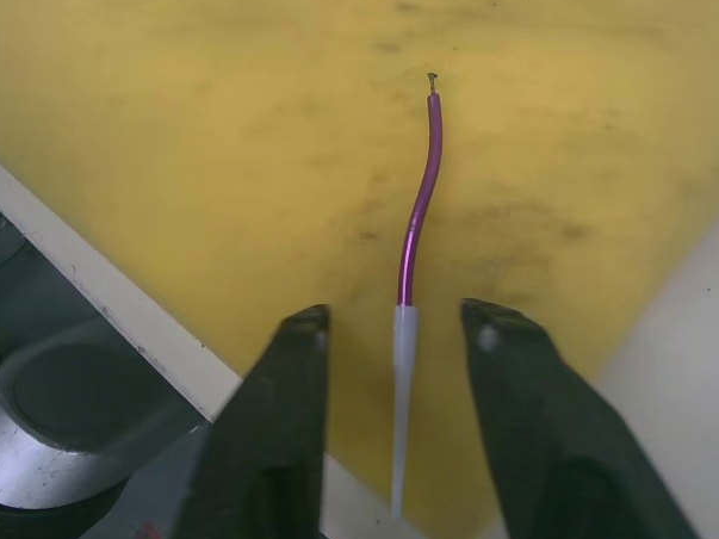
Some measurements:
Q1. Depth estimate for point (361,254), please. (in cm)
A1. Estimated at 11.4 centimeters.

Q2. Distance of point (557,321) from the lens? (in cm)
A2. I'd say 10.5 centimeters.

Q3. How far is point (557,321) located from point (361,254)? (in cm)
A3. 4.8 centimeters or so.

Q4. What's the distance from my viewpoint to point (76,267)? (in cm)
A4. 13.2 centimeters.

Q5. Depth to point (650,282), please. (in cm)
A5. Roughly 10.7 centimeters.

Q6. Give me the depth of point (119,264). (in cm)
A6. Close to 12.8 centimeters.

